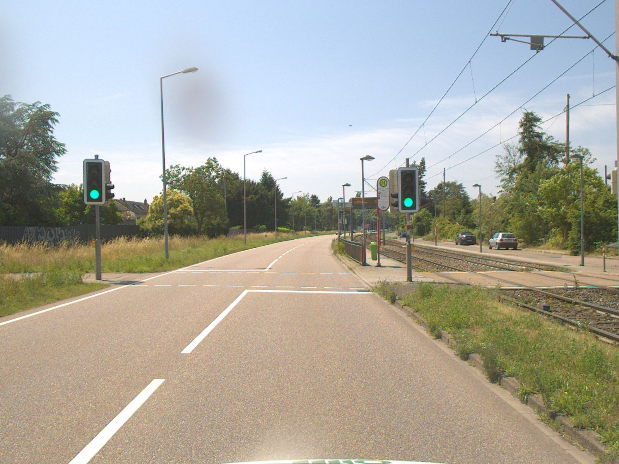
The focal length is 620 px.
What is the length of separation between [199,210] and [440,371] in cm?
7367

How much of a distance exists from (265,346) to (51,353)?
2.70 m

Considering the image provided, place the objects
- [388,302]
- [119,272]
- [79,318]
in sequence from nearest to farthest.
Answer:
[79,318] → [388,302] → [119,272]

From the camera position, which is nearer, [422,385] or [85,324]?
[422,385]

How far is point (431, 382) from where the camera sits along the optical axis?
6.37 metres

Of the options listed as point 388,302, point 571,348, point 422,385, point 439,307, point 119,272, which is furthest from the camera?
point 119,272

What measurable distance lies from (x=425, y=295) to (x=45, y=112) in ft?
122

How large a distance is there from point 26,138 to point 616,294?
1541 inches

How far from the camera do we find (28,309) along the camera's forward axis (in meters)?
12.3

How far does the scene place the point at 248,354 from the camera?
303 inches

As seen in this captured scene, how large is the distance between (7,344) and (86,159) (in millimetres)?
11787

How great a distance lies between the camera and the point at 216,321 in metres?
10.6

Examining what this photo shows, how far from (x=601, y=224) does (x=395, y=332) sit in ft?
115

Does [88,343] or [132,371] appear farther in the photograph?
[88,343]

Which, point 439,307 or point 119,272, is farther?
point 119,272

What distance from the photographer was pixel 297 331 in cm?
957

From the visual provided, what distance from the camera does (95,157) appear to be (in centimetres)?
1950

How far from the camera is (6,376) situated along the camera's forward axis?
666 centimetres

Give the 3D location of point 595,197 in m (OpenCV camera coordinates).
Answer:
(19.07, -2.22, 41.62)

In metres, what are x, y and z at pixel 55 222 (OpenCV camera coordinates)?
(-17.90, -0.65, 43.90)

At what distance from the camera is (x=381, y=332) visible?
379 inches

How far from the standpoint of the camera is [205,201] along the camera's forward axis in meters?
77.2

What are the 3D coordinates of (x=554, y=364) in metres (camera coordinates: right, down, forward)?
(2.31, 1.19, 5.90)
